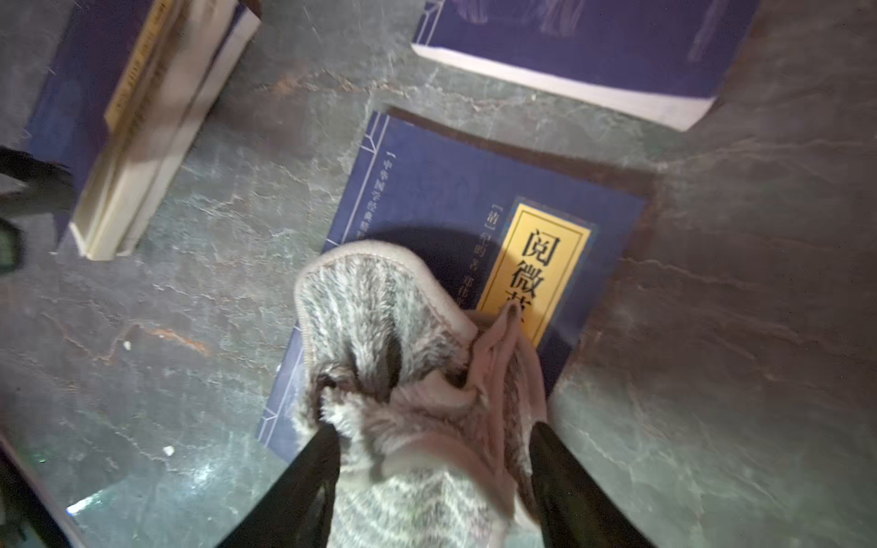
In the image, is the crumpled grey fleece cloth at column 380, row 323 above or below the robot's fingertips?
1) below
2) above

2

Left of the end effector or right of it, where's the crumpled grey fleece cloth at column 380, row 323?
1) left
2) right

1

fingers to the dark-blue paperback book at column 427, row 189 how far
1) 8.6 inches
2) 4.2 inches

2

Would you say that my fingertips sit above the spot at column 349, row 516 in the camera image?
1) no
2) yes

2

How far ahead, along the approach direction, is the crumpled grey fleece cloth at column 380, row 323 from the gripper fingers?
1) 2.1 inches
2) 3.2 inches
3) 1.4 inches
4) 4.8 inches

1

